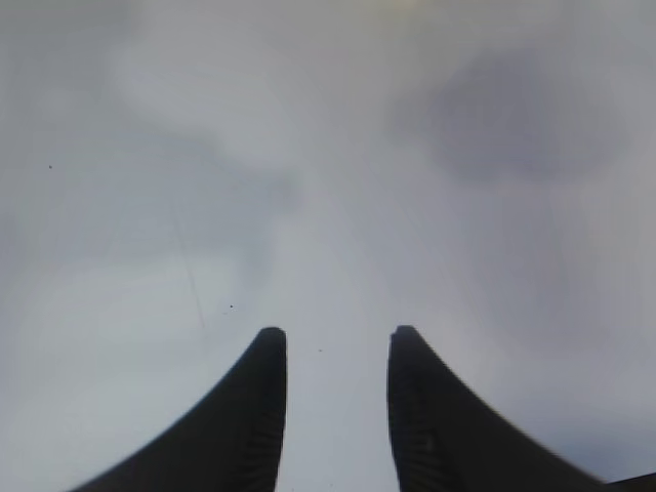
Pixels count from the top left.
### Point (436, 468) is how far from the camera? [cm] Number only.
7.6

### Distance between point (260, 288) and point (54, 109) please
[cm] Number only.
13.8

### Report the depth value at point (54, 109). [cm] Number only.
25.8

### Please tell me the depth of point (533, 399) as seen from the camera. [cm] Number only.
27.6

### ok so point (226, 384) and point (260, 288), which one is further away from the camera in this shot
point (260, 288)

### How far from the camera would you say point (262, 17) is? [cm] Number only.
26.2

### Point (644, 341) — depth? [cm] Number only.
27.9

